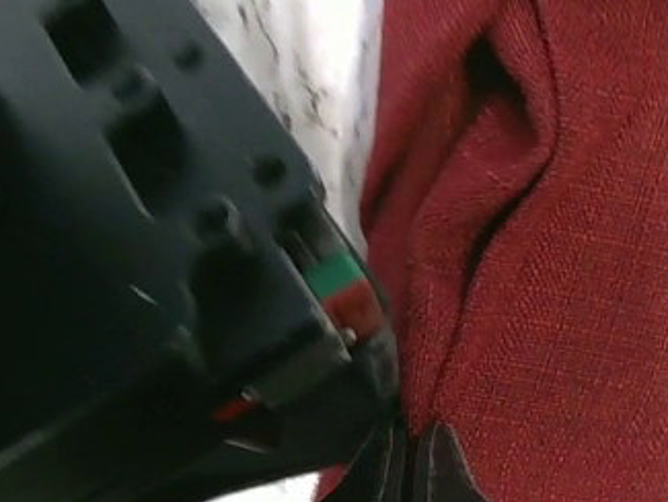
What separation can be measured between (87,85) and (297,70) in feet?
0.290

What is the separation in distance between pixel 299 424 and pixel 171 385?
6.4 centimetres

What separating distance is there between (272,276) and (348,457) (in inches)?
3.37

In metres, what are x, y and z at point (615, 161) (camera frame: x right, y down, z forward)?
(0.051, -0.016, 0.143)

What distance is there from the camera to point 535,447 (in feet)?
0.505

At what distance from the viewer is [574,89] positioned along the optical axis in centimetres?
14.0

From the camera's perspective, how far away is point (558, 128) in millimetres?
141

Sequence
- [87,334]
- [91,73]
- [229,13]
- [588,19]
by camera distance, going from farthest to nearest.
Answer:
1. [229,13]
2. [588,19]
3. [91,73]
4. [87,334]

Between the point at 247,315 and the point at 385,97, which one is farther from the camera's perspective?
the point at 385,97

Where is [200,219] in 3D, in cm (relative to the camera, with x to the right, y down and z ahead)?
(-1.1, -0.3, 7.1)

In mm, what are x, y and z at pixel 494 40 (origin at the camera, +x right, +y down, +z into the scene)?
(28, -36, 141)

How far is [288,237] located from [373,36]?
9.9 centimetres

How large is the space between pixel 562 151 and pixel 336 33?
0.053 metres

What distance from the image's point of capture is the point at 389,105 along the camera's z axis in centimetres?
14.8

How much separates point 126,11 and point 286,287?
4.5cm

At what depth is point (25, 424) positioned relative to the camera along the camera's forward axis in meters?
0.065

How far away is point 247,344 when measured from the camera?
0.230 ft

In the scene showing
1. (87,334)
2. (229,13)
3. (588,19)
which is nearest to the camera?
(87,334)

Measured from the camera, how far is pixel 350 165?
17.0 cm

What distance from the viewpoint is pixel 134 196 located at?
7.5 cm

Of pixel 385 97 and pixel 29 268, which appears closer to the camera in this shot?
pixel 29 268

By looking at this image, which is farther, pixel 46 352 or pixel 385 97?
pixel 385 97

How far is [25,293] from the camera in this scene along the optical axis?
71mm
